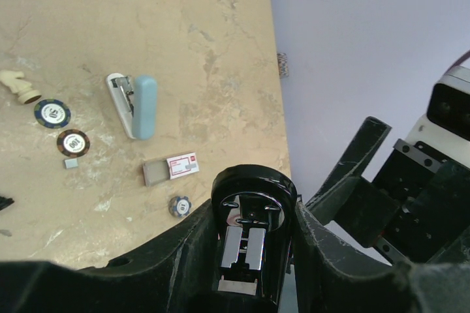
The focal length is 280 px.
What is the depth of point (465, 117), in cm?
19.4
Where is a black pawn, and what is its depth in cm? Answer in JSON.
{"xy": [2, 202], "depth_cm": 31.6}
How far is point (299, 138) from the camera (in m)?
0.886
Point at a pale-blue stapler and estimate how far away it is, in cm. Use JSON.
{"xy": [138, 115], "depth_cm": 41.8}
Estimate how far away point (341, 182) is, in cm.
21.9
